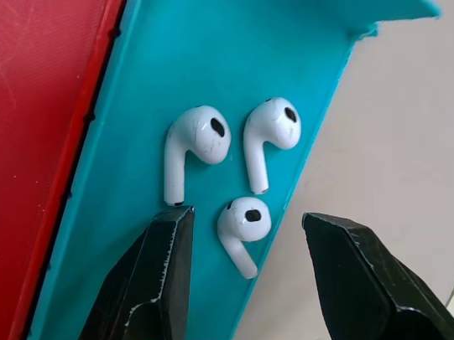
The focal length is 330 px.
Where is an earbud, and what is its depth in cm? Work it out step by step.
Location: (244, 221)
Edge pixels: (217, 228), (257, 240)
Span in the image = sqrt((257 - 217)^2 + (240 - 228)^2) = 42 px
Actual span: about 1.3 cm
Depth = focal length * actual span / span in the image = 330 * 1.3 / 42 = 10.2 cm
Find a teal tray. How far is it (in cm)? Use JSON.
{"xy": [227, 54], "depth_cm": 9.5}
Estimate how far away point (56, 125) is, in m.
0.080
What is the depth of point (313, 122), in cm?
11.4
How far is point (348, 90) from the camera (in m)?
0.119
